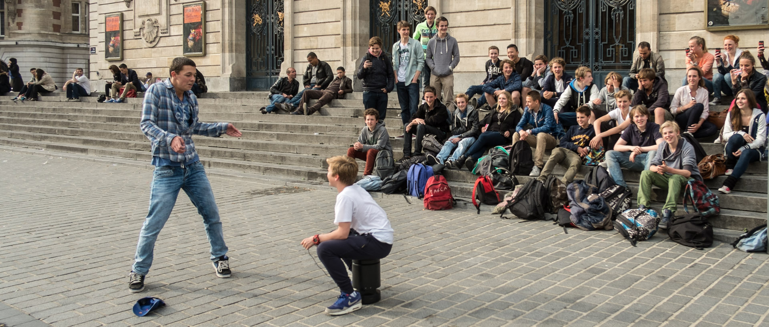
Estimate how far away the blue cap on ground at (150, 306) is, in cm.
490.2
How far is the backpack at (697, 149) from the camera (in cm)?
852.3
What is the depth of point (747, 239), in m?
6.691
